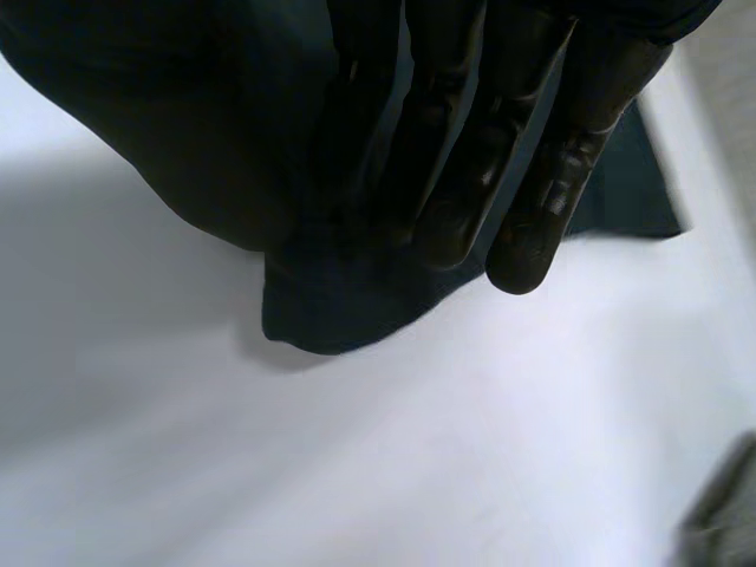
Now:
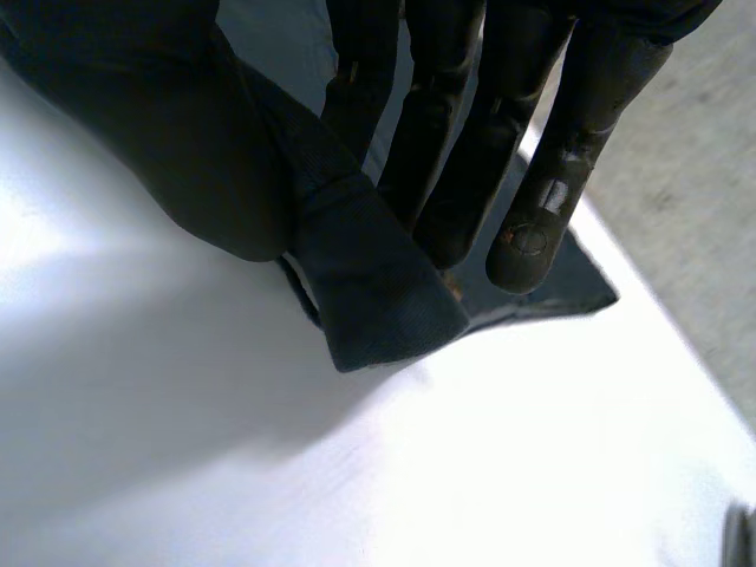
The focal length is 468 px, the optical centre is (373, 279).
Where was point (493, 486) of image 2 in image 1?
[545, 342]
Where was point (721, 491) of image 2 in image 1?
[745, 417]
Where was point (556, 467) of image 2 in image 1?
[600, 347]
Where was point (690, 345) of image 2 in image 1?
out of view
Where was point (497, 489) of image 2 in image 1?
[548, 345]
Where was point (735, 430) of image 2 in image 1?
out of view
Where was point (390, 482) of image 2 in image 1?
[468, 313]
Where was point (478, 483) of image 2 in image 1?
[534, 336]
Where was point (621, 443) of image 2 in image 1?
[664, 349]
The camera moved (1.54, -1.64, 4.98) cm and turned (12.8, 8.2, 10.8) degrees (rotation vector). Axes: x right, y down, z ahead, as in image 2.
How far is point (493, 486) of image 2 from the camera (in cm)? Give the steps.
Match in image 1: (545, 342)
Lens distortion: small
Without the rotation = (545, 342) rotated by (-12.8, -8.2, -10.8) degrees = (497, 420)
Shift in y = 420 - 486 = -66 px
Pixels from centre = 420 - 279 = 141 px
Depth = (focal length * move down - pixels from centre * move ahead) / shift = (468 * (-1.64) - 141 * 4.98) / (-66) = (-767.52 - 702.18) / (-66) = -1469.7 / (-66) = 22.3 cm
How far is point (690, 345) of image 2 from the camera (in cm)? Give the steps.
Match in image 1: out of view, so can't triangulate
Estimated depth ~ 58.0 cm
